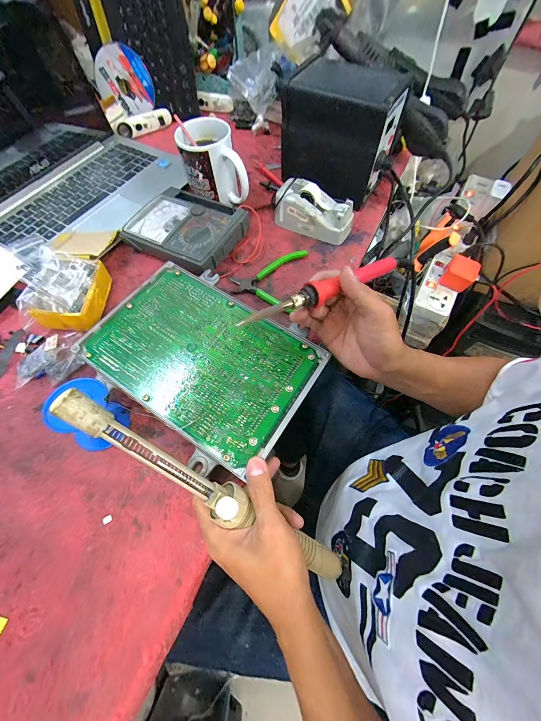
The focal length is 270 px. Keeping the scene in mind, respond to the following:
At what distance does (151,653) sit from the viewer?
22.2 cm

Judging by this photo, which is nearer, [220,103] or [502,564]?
[502,564]

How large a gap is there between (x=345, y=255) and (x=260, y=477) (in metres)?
0.334

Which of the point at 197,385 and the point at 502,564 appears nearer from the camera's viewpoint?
the point at 502,564

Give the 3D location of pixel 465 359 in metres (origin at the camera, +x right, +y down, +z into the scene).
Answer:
(0.252, -0.002, 0.353)

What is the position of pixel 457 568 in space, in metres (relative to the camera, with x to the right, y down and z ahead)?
(0.146, 0.162, 0.212)

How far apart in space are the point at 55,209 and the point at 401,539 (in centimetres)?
67.6

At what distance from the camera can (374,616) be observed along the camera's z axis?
0.249 meters

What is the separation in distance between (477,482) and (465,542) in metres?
0.049

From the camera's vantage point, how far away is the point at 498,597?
0.176 metres

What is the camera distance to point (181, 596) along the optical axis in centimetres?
23.9

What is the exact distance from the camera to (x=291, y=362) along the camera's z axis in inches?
11.94

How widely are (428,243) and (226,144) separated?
1.376ft

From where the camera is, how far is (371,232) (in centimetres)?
42.6

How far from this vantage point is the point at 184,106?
57.4 centimetres

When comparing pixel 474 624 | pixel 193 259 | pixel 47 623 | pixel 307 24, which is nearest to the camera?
pixel 474 624

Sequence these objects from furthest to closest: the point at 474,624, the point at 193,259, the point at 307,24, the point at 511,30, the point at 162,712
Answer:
the point at 162,712 → the point at 307,24 → the point at 511,30 → the point at 193,259 → the point at 474,624

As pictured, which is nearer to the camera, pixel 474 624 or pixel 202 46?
pixel 474 624

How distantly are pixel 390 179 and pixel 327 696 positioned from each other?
0.643m

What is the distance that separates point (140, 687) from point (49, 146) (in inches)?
33.63

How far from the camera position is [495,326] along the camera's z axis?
0.558 meters

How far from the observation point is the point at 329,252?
0.414 meters

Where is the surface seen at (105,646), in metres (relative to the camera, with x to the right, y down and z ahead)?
(-0.133, 0.232, 0.221)
